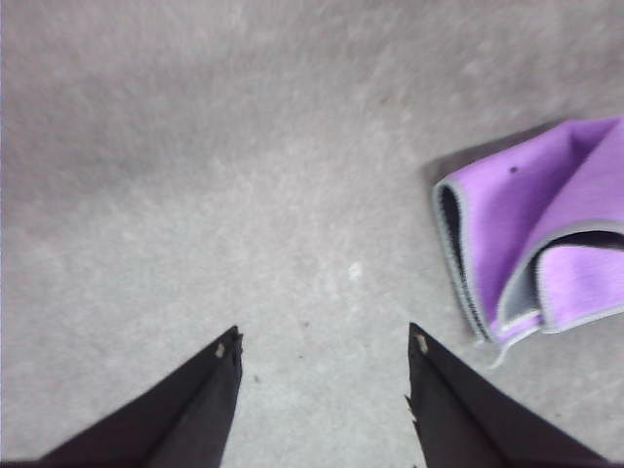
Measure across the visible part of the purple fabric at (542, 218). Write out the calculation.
True size ≈ 12.5 cm
Edges: (525, 143), (567, 327)
Apparent size = sqrt((567 - 525)^2 + (327 - 143)^2) = 189 px
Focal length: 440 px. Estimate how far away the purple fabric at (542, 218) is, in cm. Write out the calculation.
Distance = focal length * true size / apparent size = 440 * 12.5 / 189 = 29.1 cm
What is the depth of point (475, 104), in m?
0.285
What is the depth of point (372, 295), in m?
0.278
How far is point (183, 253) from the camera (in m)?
0.247
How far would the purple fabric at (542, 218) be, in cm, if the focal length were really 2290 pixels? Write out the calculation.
Distance = focal length * true size / apparent size = 2290 * 12.5 / 189 = 151.5 cm
